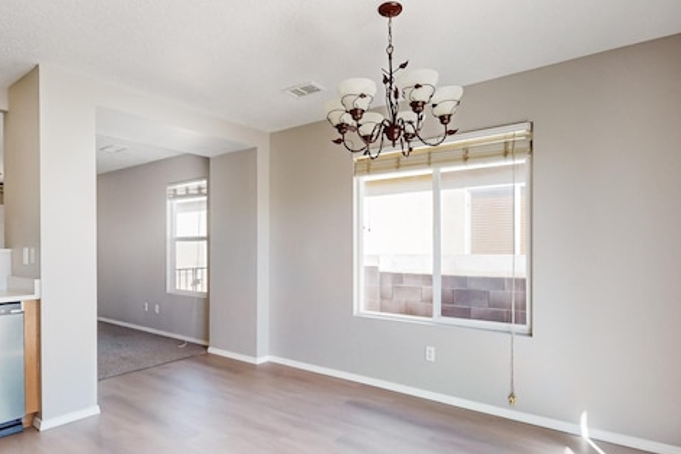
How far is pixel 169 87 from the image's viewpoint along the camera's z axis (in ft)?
11.6

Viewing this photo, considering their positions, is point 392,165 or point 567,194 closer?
point 567,194

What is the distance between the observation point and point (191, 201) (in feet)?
19.0

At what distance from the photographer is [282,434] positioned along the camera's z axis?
283 centimetres

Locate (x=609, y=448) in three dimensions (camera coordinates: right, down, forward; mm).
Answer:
(1731, 1428, 2561)

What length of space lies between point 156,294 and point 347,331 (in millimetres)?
3378

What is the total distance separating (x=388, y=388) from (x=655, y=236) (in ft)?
7.82

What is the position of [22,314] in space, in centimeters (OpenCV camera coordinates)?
(-222, 62, 295)

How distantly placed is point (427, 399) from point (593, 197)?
6.71 feet

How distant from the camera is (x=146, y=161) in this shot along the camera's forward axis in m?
6.22

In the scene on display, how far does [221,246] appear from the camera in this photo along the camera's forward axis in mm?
5011

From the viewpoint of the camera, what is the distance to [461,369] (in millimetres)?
3301

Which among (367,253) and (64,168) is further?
(367,253)

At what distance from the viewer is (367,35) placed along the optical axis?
2.61m

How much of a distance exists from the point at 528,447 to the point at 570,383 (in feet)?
1.84

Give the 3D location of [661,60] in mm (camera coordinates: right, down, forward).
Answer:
(2004, -1036, 2599)

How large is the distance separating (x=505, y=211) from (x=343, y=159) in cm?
164

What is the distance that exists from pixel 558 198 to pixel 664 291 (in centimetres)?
86

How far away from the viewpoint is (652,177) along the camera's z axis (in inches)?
102

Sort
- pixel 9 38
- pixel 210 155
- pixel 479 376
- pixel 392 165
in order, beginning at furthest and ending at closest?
pixel 210 155
pixel 392 165
pixel 479 376
pixel 9 38

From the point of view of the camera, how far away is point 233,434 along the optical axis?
284cm

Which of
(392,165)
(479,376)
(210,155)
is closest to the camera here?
(479,376)

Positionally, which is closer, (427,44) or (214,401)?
(427,44)
